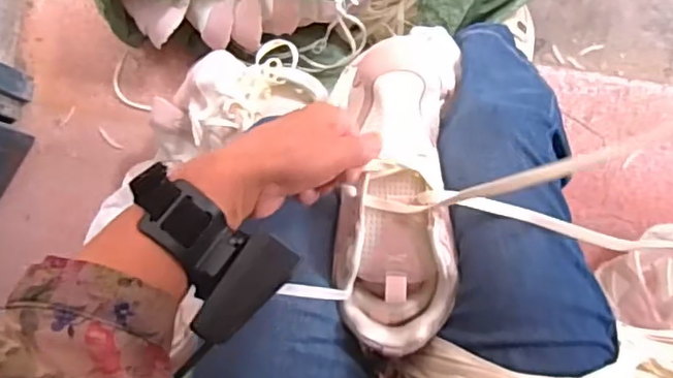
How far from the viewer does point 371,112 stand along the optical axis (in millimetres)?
496

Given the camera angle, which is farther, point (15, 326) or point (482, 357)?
point (482, 357)

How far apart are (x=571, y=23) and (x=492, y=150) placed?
57.4cm

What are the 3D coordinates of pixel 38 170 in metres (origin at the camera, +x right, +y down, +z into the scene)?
(-0.463, -0.028, 0.977)

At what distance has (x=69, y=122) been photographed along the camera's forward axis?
38.59 inches

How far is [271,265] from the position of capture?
0.36 m

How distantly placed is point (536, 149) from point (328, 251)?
0.598 feet

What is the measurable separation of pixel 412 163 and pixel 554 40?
1.962ft

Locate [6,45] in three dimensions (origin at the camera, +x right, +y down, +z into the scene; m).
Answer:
(-0.506, -0.220, 0.966)

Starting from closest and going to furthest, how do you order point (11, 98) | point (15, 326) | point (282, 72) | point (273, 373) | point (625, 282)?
point (15, 326) < point (273, 373) < point (282, 72) < point (625, 282) < point (11, 98)

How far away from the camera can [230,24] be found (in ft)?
2.76

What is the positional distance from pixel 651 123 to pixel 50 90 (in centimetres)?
91.0

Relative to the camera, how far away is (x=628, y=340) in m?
0.72

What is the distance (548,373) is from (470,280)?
0.09 m

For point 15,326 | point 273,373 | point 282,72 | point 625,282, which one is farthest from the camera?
point 625,282

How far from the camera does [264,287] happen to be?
359mm

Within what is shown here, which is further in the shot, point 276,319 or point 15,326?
point 276,319

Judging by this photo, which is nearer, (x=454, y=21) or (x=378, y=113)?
(x=378, y=113)

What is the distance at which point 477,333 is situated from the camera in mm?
466

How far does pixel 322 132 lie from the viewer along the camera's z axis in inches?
15.12

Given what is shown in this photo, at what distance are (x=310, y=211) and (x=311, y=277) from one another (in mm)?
50

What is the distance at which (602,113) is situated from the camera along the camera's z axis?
0.92 meters

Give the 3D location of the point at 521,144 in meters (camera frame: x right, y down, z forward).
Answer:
(0.145, -0.035, 0.492)
